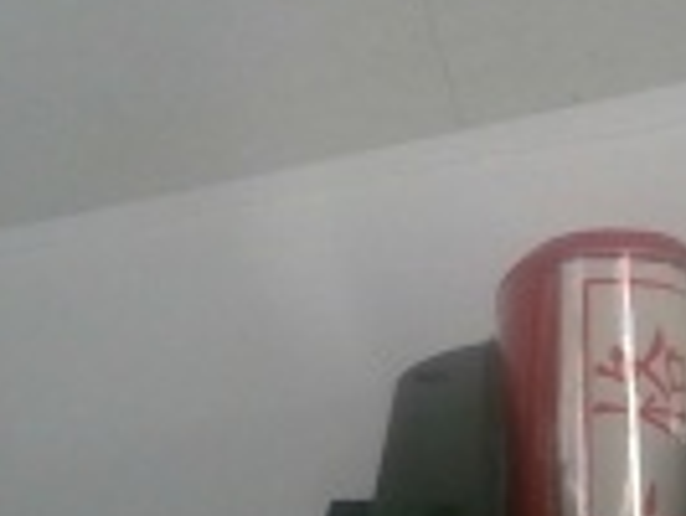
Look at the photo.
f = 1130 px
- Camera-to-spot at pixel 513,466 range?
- 9.2 cm
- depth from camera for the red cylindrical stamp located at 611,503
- 8.6 cm
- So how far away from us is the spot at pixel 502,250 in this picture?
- 14.3 cm
